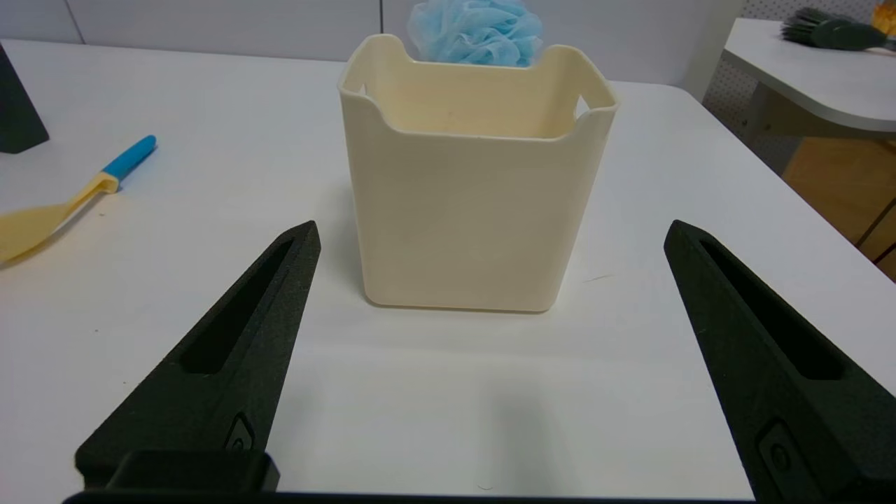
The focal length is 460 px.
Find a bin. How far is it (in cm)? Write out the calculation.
Location: (469, 216)
Endpoints: (349, 168), (593, 183)
Apparent span = sqrt((593 - 349)**2 + (183 - 168)**2) = 244 px
Actual span ~ 10.8 cm
Distance = focal length * actual span / apparent span = 460 * 10.8 / 244 = 20.4 cm
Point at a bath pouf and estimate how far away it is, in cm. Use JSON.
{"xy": [476, 31], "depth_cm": 44.8}
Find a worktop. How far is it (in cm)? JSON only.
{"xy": [209, 139], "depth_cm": 41.1}
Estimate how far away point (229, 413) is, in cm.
7.0
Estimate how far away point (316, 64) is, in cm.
58.8
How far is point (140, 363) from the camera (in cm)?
22.0
